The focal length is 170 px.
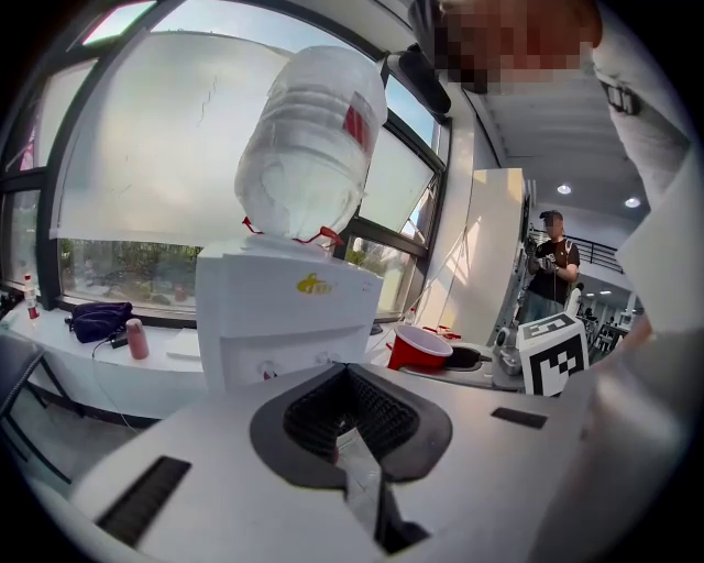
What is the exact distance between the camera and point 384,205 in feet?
3.686

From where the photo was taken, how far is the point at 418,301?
146.2cm

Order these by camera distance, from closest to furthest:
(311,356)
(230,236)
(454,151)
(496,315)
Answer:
1. (311,356)
2. (230,236)
3. (496,315)
4. (454,151)

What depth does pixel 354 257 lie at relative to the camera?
119.8 centimetres

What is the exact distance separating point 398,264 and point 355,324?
51.81 inches

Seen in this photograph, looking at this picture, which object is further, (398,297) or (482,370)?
(398,297)

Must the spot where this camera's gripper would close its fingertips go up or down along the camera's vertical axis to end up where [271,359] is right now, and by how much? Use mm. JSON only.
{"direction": "down", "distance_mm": 77}

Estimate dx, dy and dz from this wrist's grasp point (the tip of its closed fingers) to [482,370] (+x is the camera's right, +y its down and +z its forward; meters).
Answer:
(0.129, 0.040, 0.025)

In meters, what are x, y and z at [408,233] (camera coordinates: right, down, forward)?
(0.521, -0.433, 1.427)

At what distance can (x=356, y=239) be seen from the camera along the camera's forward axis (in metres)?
1.125

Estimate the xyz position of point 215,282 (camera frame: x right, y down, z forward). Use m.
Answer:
(-0.146, 0.001, 0.150)

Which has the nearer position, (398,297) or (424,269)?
(424,269)

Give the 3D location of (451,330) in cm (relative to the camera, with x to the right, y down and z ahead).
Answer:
(80.9, 39.7, 119.2)

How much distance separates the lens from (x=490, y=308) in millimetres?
981

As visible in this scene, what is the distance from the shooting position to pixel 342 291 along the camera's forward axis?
0.255 m

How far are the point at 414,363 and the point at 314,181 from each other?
0.903 feet

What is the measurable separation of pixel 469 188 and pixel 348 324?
1577 millimetres

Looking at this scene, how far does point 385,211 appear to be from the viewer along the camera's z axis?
115.1 centimetres

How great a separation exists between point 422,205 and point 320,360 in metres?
1.619

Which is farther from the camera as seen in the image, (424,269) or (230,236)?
(424,269)

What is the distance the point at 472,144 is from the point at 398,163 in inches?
33.16

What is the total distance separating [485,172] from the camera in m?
1.005

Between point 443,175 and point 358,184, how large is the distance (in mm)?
1555

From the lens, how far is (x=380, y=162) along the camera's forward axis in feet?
3.221

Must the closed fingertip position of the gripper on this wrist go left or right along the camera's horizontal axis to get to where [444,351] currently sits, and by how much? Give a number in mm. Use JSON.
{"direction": "right", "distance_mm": 106}

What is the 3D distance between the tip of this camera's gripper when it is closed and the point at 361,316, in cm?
19.1

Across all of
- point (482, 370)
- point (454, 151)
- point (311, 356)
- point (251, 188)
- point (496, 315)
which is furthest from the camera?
point (454, 151)
